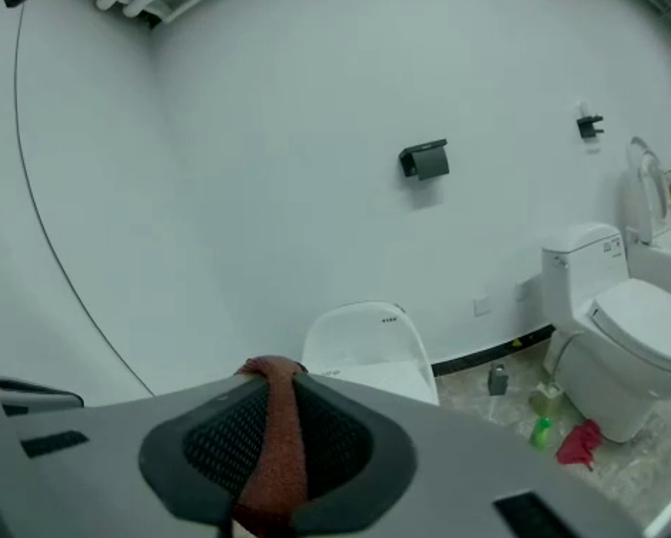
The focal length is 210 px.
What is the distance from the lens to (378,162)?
0.854 metres

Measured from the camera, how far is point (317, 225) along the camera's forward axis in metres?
0.933

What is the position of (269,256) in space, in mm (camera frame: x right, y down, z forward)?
(-311, -58, 979)

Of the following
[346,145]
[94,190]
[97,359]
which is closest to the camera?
[97,359]

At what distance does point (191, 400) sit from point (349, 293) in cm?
95.0

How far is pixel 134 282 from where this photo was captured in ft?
1.825

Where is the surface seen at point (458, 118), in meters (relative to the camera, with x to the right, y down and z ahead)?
(0.556, -0.629, 0.784)

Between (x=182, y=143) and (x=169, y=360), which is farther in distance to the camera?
(x=182, y=143)

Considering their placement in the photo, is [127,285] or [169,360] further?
[169,360]

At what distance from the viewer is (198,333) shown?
0.812 meters

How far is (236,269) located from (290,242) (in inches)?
12.75

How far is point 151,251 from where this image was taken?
65.7cm

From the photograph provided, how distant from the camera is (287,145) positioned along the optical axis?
0.847 metres

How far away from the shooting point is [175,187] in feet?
2.798

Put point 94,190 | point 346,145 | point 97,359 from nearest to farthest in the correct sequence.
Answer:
point 97,359
point 94,190
point 346,145

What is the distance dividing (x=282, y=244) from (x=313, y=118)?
0.577m

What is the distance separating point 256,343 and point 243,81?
1.370 m

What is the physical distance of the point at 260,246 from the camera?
3.182 feet

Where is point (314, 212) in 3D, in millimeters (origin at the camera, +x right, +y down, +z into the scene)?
(-86, -246, 919)

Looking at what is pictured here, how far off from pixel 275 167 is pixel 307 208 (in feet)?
0.787

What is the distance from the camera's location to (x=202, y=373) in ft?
2.509

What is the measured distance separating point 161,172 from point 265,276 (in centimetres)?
74.3

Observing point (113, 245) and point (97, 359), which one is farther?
point (113, 245)
